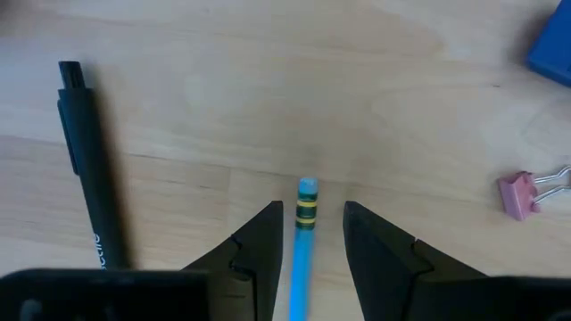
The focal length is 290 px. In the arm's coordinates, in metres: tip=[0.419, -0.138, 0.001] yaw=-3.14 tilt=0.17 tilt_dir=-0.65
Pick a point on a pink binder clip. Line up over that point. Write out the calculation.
Pink binder clip: at (517, 193)
Spot straight below the gripper: (314, 212)
Error right in the picture ≈ 0.073 m
Error up in the picture ≈ 0.009 m
Picture right, in the arm's axes = (cos(yaw), sin(yaw)) = (cos(-3.14), sin(-3.14)) = (-1.000, -0.002)
Picture up, in the arm's axes = (-sin(yaw), cos(yaw)) = (0.002, -1.000)
Move = error right × picture right + error up × picture up = 0.073 × (-1.000, -0.002) + 0.009 × (0.002, -1.000) = (-0.073, -0.009) m
New position = tip + move = (0.419, -0.138) + (-0.073, -0.009) = (0.346, -0.147) m
Length of the move = √((-0.073)² + (-0.009)²) = 0.074 m
Lined up before moving (within 0.02 m)? 0.074 ≥ 0.02, so no
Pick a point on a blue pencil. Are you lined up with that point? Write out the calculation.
Blue pencil: at (303, 245)
Spot straight below the gripper: (314, 212)
Error right in the picture ≈ -0.004 m
Error up in the picture ≈ -0.015 m
Picture right, in the arm's axes = (cos(yaw), sin(yaw)) = (cos(-3.14), sin(-3.14)) = (-1.000, -0.002)
Picture up, in the arm's axes = (-sin(yaw), cos(yaw)) = (0.002, -1.000)
Move = error right × picture right + error up × picture up = -0.004 × (-1.000, -0.002) + (-0.015) × (0.002, -1.000) = (0.004, 0.015) m
New position = tip + move = (0.419, -0.138) + (0.004, 0.015) = (0.423, -0.123) m
Length of the move = √(0.004² + 0.015²) = 0.016 m
Lined up (within 0.02 m)? 0.016 < 0.02, so yes
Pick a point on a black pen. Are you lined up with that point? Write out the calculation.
Black pen: at (85, 169)
Spot straight below the gripper: (314, 212)
Error right in the picture ≈ -0.086 m
Error up in the picture ≈ 0.017 m
Picture right, in the arm's axes = (cos(yaw), sin(yaw)) = (cos(-3.14), sin(-3.14)) = (-1.000, -0.002)
Picture up, in the arm's axes = (-sin(yaw), cos(yaw)) = (0.002, -1.000)
Move = error right × picture right + error up × picture up = -0.086 × (-1.000, -0.002) + 0.017 × (0.002, -1.000) = (0.086, -0.017) m
New position = tip + move = (0.419, -0.138) + (0.086, -0.017) = (0.505, -0.155) m
Length of the move = √(0.086² + (-0.017)²) = 0.088 m
Lined up (within 0.02 m)? 0.088 ≥ 0.02, so no
